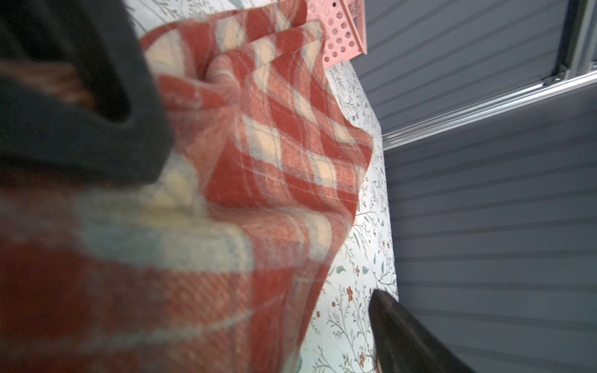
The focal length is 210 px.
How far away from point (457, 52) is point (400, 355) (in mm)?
717

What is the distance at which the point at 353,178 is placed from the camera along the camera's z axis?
30.5 cm

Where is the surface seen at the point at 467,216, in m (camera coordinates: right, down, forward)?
(0.436, 0.074, 0.518)

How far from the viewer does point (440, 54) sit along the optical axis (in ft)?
1.803

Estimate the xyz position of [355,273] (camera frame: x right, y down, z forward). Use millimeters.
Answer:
(98, 127, 321)

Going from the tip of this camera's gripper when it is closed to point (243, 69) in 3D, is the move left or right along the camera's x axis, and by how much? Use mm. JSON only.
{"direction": "left", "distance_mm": 44}

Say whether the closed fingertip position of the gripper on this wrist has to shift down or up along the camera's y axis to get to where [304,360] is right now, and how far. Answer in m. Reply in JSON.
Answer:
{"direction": "down", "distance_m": 0.104}

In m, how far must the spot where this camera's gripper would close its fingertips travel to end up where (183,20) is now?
0.206

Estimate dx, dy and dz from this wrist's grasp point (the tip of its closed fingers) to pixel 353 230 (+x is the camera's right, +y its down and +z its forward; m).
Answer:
(0.101, 0.021, 0.252)

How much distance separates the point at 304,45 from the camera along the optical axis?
292 mm

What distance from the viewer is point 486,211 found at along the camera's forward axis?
0.505 m

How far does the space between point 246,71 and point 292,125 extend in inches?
2.89

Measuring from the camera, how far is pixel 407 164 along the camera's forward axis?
26.52 inches

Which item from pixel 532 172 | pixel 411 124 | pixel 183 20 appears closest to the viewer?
pixel 183 20

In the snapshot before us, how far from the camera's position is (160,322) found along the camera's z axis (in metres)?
0.080

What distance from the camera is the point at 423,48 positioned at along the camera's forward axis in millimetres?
542

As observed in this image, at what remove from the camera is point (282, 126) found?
225 millimetres

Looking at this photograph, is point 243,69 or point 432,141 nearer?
point 243,69

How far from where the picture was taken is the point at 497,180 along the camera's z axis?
531 mm

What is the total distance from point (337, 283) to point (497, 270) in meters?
0.409

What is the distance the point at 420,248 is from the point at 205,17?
60.3 centimetres

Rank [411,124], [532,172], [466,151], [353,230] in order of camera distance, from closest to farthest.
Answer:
[353,230] → [532,172] → [466,151] → [411,124]

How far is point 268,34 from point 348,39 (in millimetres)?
162

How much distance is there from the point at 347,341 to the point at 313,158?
0.712 feet

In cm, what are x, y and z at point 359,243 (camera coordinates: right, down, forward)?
(11.7, 9.5, 36.1)

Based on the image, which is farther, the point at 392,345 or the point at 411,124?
the point at 411,124

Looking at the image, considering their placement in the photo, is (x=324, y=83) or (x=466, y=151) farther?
(x=466, y=151)
